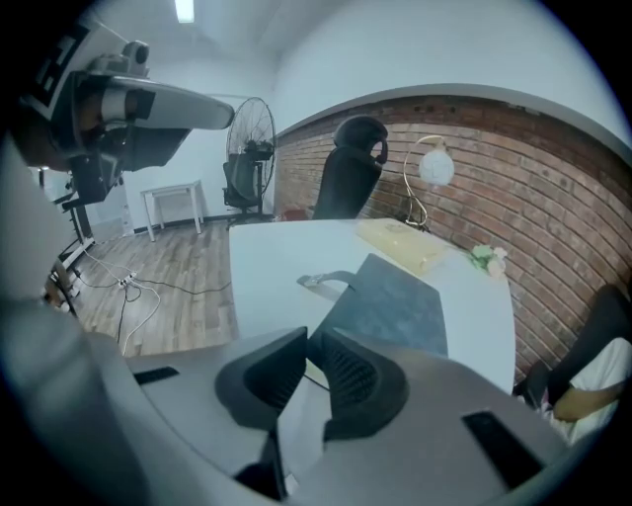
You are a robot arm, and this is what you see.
(1) Would pixel (263, 149) be more than 200cm from the camera in this shot?
Solution: Nope
(2) Estimate how far from the lens the lamp at (431, 167) is. In centimetres, please.
Solution: Approximately 40.8cm
(3) Find the fan. Give the pixel, then the depth in centimetres.
Solution: (251, 148), 95.8cm
(4) What is the distance between pixel (238, 230) and pixel (356, 168), measured point to point in centimetres?
Solution: Approximately 46.2cm
